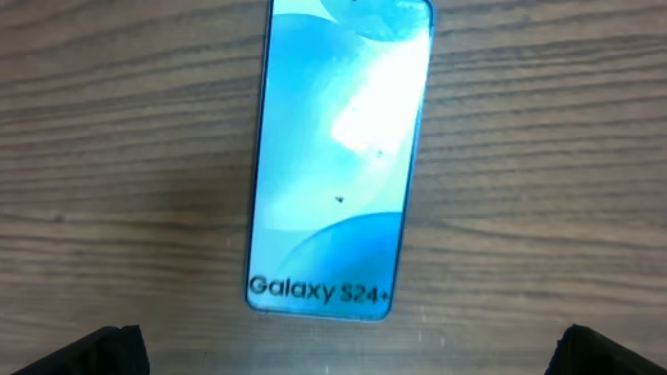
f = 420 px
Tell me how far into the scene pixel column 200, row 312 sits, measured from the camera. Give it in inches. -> 8.3 in
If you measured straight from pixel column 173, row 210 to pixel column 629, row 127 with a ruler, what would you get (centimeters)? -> 23.6 cm
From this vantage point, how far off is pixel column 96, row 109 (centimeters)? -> 19.4 cm
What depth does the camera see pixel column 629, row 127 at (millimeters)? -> 215 mm
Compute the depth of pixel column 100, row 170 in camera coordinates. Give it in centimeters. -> 19.8 cm
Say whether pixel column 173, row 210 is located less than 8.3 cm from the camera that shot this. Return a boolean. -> False
